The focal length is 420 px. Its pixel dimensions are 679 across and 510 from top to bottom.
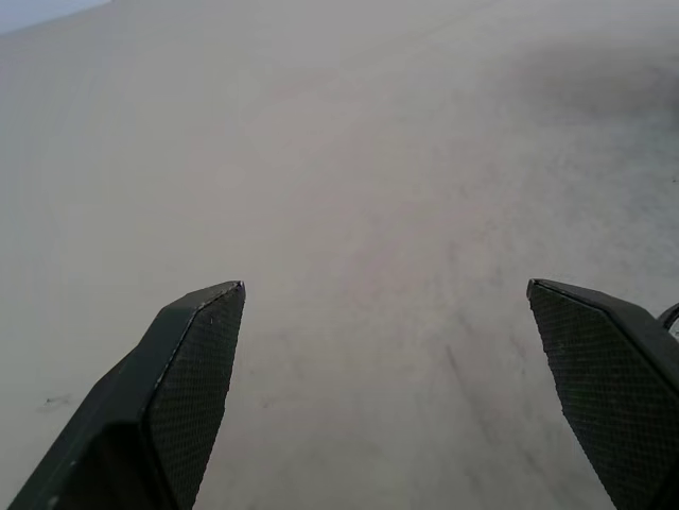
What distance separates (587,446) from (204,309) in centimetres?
7.9

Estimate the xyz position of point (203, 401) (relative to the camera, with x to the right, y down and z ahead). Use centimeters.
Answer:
(-2.5, 2.6, 7.5)

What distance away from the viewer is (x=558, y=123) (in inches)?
8.40

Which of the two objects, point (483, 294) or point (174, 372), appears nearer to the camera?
point (174, 372)

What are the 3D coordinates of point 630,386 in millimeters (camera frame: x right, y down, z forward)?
(47, 21, 67)

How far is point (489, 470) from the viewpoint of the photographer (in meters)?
0.110

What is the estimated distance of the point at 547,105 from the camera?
0.224 metres

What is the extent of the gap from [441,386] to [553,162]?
0.129 metres

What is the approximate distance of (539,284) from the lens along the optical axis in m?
0.100

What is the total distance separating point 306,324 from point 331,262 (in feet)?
0.100

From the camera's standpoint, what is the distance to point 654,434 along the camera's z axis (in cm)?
6.3

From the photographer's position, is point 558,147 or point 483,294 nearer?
point 483,294

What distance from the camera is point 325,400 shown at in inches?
5.04

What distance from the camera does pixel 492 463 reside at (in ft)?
0.363

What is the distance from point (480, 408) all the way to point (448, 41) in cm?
26.6

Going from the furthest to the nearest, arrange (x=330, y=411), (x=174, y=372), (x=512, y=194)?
(x=512, y=194)
(x=330, y=411)
(x=174, y=372)

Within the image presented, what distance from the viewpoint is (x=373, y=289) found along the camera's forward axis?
15.9cm

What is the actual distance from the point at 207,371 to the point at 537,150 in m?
0.190

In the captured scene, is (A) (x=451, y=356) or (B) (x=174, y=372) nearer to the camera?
(B) (x=174, y=372)

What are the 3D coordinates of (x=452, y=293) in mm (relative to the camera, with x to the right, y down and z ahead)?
(42, 13, 154)

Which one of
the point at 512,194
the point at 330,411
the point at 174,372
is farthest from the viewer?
the point at 512,194

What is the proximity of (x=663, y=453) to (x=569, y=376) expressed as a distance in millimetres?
24

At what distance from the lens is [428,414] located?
0.123 meters
